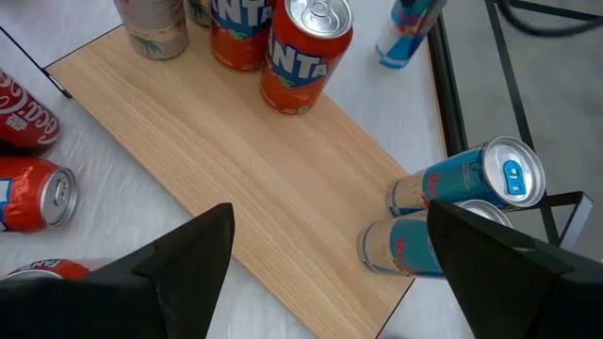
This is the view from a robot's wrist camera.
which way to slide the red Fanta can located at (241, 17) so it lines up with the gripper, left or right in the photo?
right
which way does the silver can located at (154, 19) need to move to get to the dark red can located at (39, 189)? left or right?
left
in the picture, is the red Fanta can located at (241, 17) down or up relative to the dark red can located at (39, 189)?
up
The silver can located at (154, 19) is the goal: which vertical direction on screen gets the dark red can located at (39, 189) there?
up
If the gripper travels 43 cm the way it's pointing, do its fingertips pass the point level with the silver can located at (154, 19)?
yes
